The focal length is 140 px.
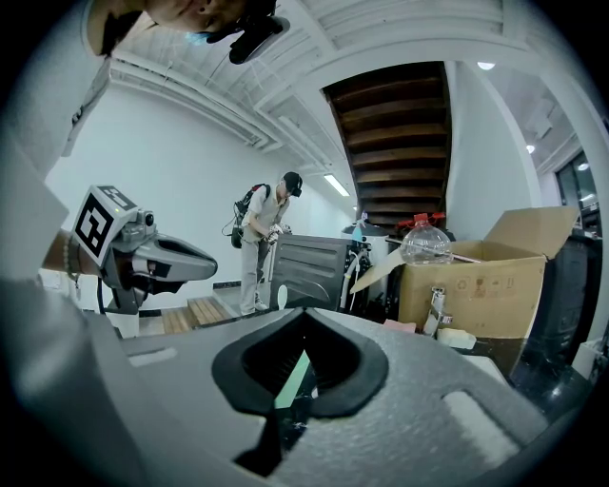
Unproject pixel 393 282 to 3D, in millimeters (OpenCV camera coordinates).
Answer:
(1000, 473, 1444)

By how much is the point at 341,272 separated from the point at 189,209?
177.8cm

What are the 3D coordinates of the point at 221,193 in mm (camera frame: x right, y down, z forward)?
(-1095, -611, 1680)

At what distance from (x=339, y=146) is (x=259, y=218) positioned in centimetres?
158.9

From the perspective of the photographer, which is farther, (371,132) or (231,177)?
(231,177)

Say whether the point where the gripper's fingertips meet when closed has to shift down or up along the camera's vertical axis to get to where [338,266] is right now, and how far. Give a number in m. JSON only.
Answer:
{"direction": "down", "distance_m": 0.080}

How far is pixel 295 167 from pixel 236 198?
53.50 inches

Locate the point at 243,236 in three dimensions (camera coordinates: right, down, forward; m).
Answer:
(-0.573, -0.036, 1.271)

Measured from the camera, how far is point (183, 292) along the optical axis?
1.381 metres

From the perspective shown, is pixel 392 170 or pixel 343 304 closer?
pixel 343 304

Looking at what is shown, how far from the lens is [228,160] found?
1687mm

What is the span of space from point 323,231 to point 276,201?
228.1 centimetres

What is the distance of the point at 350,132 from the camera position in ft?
4.714

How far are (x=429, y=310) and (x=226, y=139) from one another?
251.6cm

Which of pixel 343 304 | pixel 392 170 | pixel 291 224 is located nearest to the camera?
pixel 343 304

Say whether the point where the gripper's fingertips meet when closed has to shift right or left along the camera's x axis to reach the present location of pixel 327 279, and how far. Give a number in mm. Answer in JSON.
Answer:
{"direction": "right", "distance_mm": 125}

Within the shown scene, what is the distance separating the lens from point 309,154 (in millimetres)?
2030

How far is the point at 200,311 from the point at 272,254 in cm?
140.3

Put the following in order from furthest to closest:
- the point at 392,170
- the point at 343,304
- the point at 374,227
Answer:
the point at 392,170
the point at 374,227
the point at 343,304

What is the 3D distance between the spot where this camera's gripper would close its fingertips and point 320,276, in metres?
0.663

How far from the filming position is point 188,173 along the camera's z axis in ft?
4.401

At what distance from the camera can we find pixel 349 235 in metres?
1.345

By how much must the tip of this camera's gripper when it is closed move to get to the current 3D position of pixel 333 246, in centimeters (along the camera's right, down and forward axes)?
(15.2, -1.9, 61.7)

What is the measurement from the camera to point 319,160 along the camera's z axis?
2.244 metres

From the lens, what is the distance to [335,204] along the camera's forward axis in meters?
3.816

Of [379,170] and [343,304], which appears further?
[379,170]

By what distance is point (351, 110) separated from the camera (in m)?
1.222
